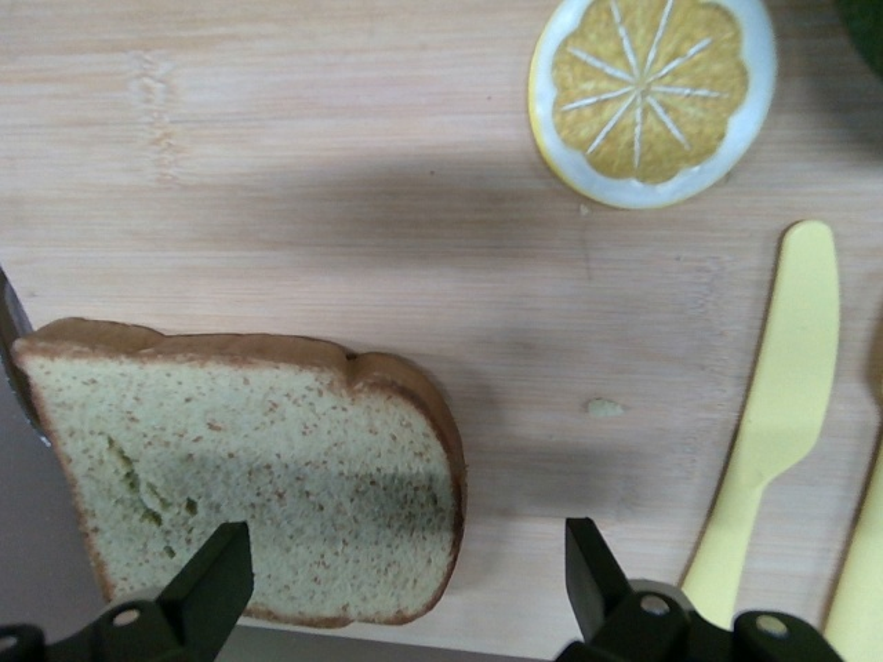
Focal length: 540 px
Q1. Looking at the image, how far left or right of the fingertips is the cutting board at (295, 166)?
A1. Left 3 centimetres

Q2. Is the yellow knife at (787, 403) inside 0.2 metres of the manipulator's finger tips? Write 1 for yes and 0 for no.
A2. 1

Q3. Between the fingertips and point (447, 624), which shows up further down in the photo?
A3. Point (447, 624)

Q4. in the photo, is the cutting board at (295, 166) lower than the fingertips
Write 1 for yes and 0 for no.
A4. 0

